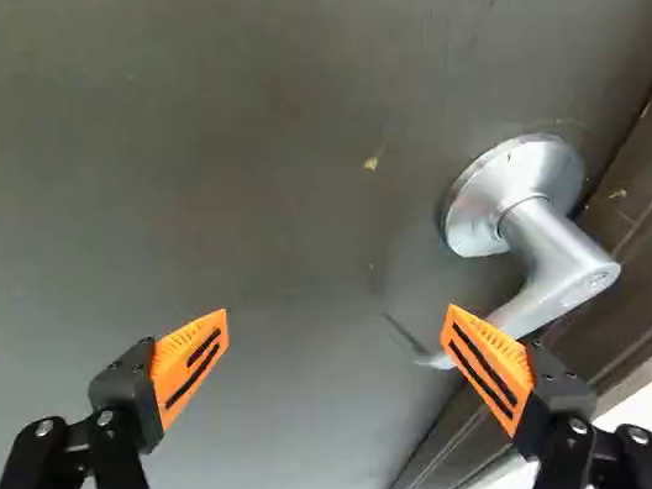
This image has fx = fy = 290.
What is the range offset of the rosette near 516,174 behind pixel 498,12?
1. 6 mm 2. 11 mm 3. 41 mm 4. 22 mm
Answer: 3. 41 mm
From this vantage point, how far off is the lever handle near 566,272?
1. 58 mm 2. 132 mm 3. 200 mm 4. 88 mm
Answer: 2. 132 mm
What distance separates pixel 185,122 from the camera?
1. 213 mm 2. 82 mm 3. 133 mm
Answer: 3. 133 mm
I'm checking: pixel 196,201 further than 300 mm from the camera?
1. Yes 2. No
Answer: 2. No
